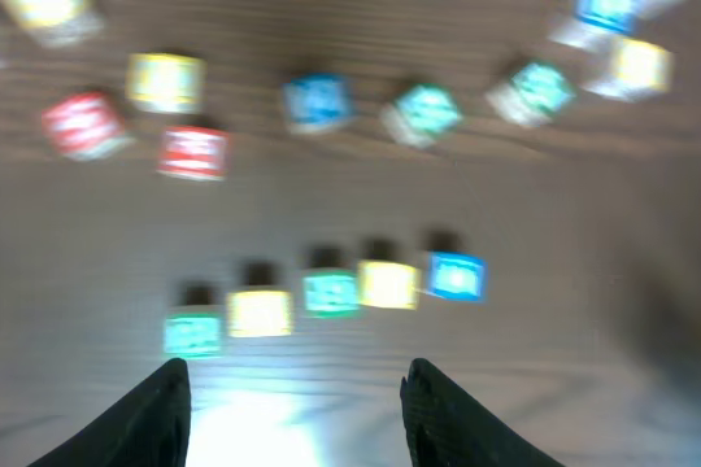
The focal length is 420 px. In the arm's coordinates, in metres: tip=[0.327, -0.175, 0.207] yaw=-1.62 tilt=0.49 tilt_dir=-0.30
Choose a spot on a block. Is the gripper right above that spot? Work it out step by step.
Block: pixel (165, 73)
Spot straight below the gripper: (255, 288)
Gap right in the image: about -0.059 m
Gap up in the image: about 0.138 m
Image right, in the arm's axes = (cos(yaw), sin(yaw)) = (cos(-1.62), sin(-1.62)) = (-0.049, -0.999)
Image up, in the arm's axes = (-sin(yaw), cos(yaw)) = (0.999, -0.049)
Move = gap right * image right + gap up * image up = -0.059 * (-0.049, -0.999) + 0.138 * (0.999, -0.049) = (0.141, 0.052) m
Goal = tip + move = (0.327, -0.175) + (0.141, 0.052) = (0.468, -0.123) m
Distance to move = sqrt(0.141^2 + 0.052^2) = 0.150 m
Lined up (within 0.02 m)? 0.150 >= 0.02, so no
